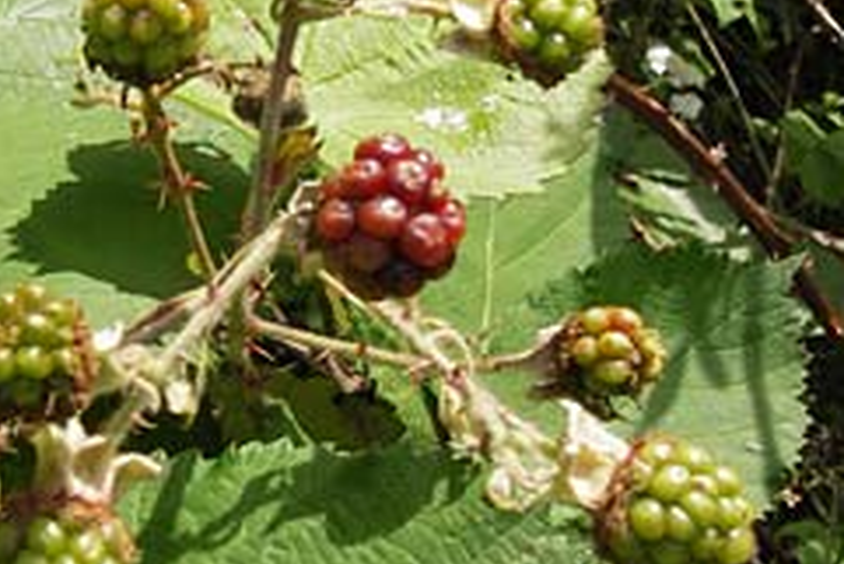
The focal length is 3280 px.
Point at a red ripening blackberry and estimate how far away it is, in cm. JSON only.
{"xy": [390, 218], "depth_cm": 31.7}
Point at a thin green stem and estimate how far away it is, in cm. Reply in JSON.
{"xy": [274, 99], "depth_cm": 33.4}
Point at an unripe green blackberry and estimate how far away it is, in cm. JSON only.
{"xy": [674, 516], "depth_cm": 31.3}
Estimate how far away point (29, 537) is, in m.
0.302
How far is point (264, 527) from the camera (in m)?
0.343
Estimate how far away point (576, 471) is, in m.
0.322
